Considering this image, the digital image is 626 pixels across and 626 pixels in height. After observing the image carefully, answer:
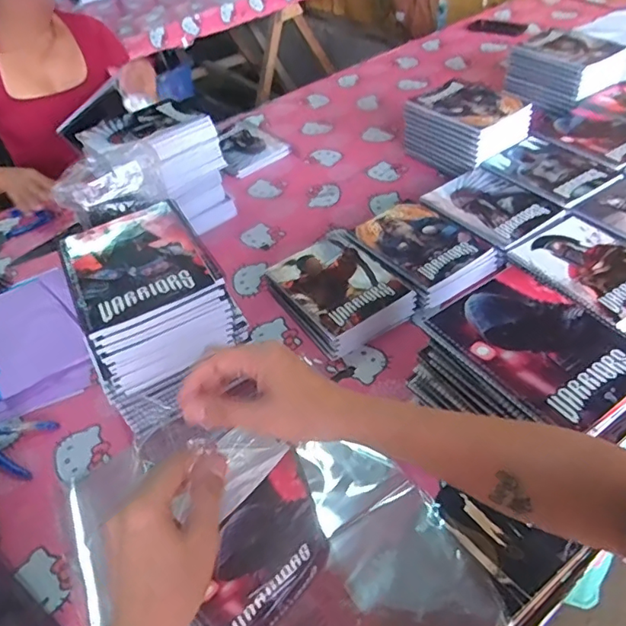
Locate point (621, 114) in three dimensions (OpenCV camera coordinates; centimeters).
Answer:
(66.7, -43.0, 116.5)

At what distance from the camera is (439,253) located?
2.936ft

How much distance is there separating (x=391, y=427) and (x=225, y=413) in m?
0.12

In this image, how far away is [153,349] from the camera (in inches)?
25.74

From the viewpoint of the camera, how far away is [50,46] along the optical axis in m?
1.30

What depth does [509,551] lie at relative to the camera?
602mm

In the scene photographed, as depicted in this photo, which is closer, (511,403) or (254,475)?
(254,475)

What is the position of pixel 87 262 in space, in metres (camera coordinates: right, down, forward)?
(-0.282, -0.063, 0.670)

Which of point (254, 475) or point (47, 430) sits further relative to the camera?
point (47, 430)

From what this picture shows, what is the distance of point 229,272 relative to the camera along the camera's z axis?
1.01 metres

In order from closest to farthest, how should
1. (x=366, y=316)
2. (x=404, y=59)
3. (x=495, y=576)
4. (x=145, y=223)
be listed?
(x=495, y=576) < (x=145, y=223) < (x=366, y=316) < (x=404, y=59)

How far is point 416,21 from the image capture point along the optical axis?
8.102ft

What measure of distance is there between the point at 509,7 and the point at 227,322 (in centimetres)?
171.8

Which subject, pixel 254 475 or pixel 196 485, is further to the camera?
pixel 254 475

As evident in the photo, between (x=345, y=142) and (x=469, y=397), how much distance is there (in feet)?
2.88

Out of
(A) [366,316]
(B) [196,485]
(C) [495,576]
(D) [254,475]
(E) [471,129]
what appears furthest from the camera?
(E) [471,129]

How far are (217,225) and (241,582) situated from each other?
2.399 feet

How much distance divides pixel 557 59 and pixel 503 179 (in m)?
0.44

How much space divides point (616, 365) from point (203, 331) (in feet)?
1.53

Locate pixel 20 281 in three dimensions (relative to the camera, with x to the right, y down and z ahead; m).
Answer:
(-0.573, -0.062, 1.056)

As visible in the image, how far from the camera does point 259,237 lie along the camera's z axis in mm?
1067

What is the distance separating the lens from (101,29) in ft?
4.49

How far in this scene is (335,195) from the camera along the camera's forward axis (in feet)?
3.78
